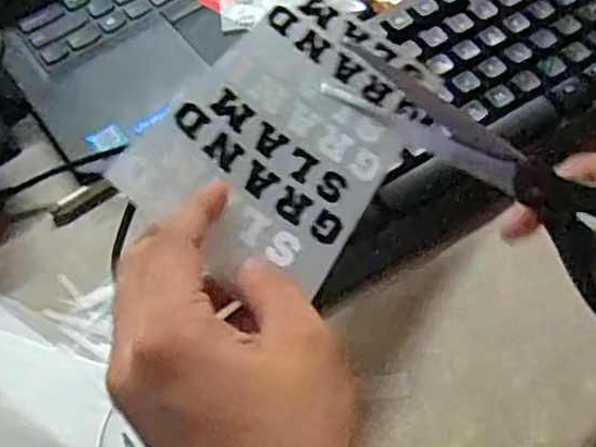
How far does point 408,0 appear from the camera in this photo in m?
0.440

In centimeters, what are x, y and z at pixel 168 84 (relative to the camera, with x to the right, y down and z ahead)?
(-8.0, -8.8, 44.9)

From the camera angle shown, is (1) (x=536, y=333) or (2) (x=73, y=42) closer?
(1) (x=536, y=333)

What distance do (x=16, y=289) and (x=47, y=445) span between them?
89 mm

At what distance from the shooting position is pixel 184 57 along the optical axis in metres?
0.456

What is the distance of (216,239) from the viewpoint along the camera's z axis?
30.6 cm

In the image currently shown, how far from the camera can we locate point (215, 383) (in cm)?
23.7

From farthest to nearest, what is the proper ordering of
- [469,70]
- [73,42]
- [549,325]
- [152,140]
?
[73,42], [469,70], [549,325], [152,140]

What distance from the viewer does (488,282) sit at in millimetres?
359

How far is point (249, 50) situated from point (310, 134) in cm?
4.8

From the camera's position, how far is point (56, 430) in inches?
13.99

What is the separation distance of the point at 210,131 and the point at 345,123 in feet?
0.215

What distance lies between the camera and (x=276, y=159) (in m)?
0.324

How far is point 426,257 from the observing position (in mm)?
370

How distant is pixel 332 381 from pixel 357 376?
0.100 m

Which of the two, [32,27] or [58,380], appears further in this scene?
[32,27]

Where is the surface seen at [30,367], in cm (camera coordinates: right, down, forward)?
(-12.8, 6.8, 37.5)

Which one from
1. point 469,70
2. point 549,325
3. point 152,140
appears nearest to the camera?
point 152,140

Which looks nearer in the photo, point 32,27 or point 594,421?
point 594,421

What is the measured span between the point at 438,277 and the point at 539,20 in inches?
6.76

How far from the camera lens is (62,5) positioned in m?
0.487

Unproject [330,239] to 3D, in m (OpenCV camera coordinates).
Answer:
(0.015, 0.007, 0.318)

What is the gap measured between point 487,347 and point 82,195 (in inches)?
9.16
